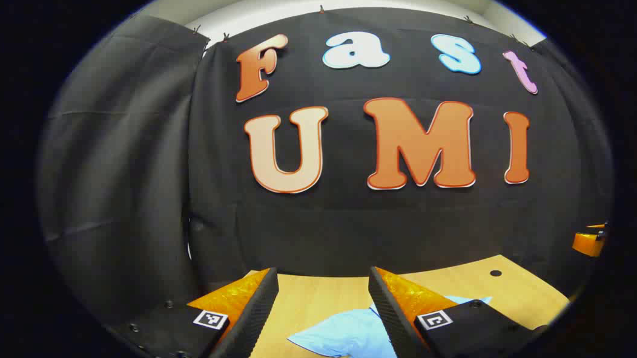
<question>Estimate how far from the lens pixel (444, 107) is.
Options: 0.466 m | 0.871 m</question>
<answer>0.466 m</answer>
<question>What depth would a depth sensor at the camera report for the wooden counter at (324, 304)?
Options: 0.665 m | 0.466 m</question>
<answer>0.466 m</answer>
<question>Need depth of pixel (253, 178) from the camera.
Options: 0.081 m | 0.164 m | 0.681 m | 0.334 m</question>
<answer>0.681 m</answer>
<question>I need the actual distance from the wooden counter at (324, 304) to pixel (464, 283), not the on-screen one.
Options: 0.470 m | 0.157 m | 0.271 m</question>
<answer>0.470 m</answer>
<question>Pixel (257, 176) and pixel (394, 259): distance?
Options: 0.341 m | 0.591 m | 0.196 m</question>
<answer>0.591 m</answer>
